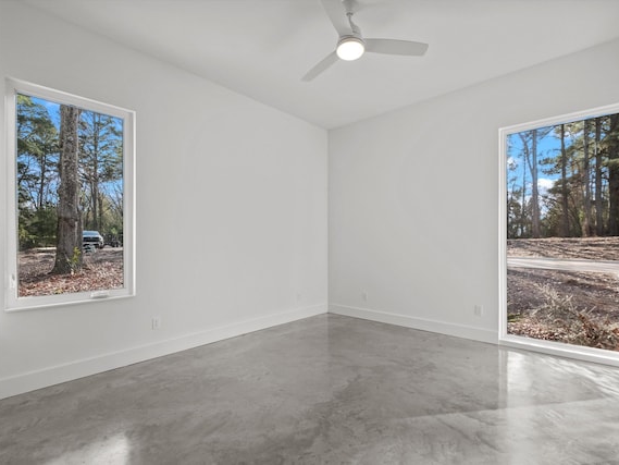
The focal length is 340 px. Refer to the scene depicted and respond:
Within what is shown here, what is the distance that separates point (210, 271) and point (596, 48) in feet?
15.3

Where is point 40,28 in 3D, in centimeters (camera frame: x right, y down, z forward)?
(-219, -166, 287)

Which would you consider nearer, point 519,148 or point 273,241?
point 519,148

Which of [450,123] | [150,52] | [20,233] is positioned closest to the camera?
[20,233]

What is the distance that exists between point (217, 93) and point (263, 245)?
6.57ft

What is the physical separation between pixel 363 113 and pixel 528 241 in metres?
2.79

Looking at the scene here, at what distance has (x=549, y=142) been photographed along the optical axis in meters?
3.64

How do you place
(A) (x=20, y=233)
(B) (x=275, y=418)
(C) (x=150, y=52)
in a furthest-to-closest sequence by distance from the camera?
(C) (x=150, y=52), (A) (x=20, y=233), (B) (x=275, y=418)

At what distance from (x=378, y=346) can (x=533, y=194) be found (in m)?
2.48

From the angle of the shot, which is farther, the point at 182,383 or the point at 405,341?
the point at 405,341

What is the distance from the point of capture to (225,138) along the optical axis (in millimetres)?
4269

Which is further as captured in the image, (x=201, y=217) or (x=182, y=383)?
(x=201, y=217)

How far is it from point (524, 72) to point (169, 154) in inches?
158

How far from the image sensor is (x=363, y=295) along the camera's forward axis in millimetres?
5182

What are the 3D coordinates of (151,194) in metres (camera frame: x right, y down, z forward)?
(-1.63, -0.39, 3.60)

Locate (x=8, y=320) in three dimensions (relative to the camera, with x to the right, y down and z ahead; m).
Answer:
(-2.31, 0.68, 2.72)

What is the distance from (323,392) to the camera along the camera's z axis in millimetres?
2705

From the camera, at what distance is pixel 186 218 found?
3880 mm

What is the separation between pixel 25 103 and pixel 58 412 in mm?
2407

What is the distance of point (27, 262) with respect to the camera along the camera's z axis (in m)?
2.88

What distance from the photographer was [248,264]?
4.52 meters

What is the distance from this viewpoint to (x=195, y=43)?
10.7 feet

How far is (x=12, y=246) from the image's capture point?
2755mm
